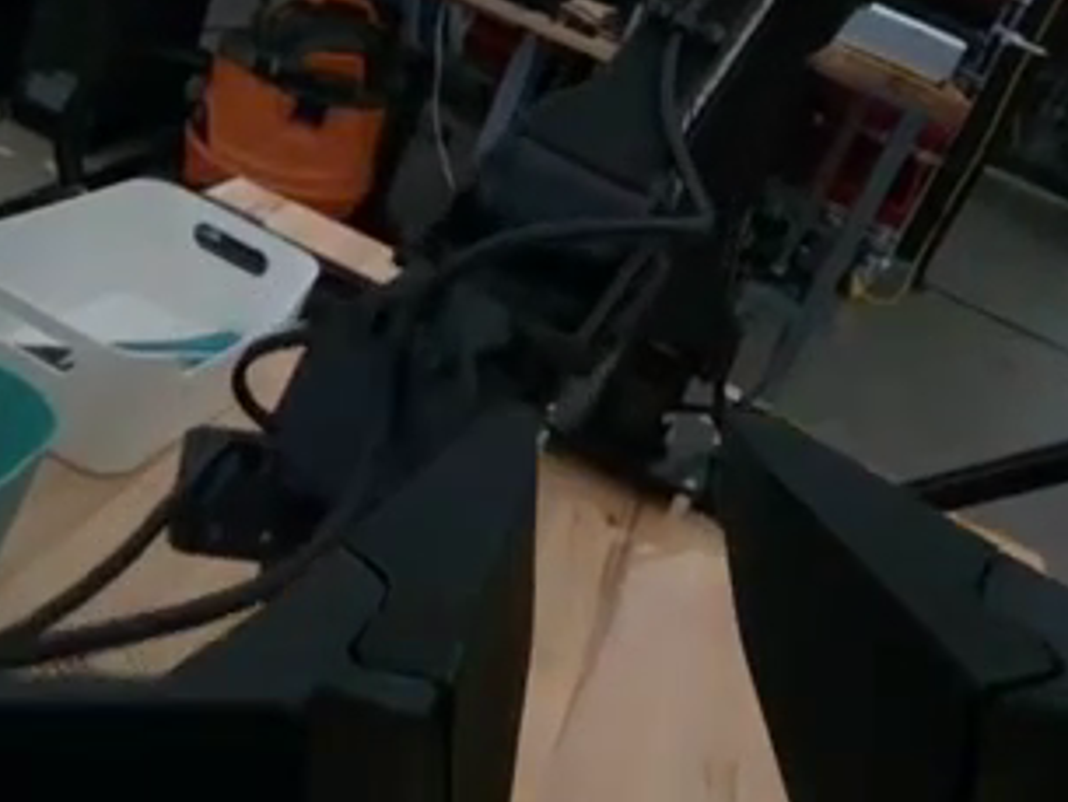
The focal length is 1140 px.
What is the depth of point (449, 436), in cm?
34.5
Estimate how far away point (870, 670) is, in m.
0.071
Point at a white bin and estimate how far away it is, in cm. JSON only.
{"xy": [120, 285], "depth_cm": 74.0}
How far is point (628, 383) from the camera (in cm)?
78.0
